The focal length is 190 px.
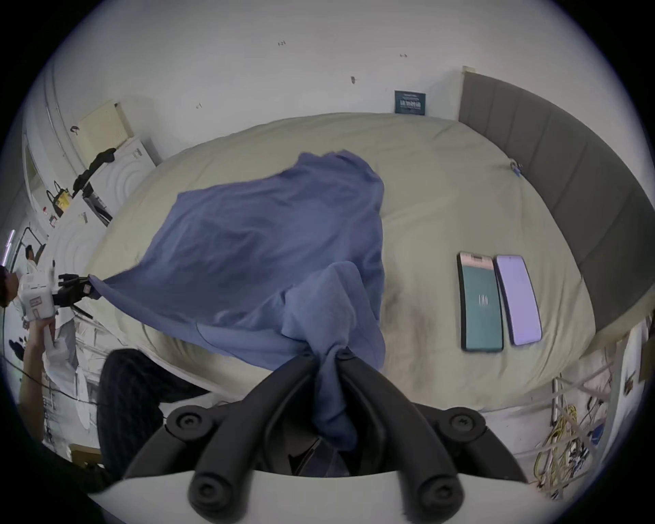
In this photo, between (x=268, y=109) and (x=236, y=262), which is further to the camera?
(x=268, y=109)

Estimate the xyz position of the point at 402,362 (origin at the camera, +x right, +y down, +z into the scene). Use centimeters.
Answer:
(9.9, 13.2, 22.0)

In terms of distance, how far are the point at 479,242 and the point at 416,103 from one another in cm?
97.9

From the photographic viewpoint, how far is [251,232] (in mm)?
351

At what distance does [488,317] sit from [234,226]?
19.60 inches

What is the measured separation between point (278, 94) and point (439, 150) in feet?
3.03

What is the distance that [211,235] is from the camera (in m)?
0.37

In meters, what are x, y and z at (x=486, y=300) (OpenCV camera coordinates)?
(0.252, 0.060, 0.235)

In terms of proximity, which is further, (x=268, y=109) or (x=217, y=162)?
(x=268, y=109)

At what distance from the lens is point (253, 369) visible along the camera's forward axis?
23.5 centimetres

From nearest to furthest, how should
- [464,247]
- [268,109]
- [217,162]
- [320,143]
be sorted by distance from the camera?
[464,247], [320,143], [217,162], [268,109]

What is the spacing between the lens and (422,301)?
0.26 meters

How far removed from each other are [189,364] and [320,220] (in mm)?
356

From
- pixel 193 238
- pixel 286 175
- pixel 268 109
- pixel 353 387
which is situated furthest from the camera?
pixel 268 109

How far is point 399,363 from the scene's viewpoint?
0.22 metres

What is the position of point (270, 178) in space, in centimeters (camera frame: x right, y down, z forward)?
(-14.7, -21.6, 45.4)

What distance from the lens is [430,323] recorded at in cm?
24.1

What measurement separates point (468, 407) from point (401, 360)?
0.417 feet

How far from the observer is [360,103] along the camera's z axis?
2.698 feet

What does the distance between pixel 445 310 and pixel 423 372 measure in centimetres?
9.5

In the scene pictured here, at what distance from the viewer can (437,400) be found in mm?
183

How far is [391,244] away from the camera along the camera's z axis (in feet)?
1.04

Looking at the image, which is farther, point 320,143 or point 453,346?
point 320,143
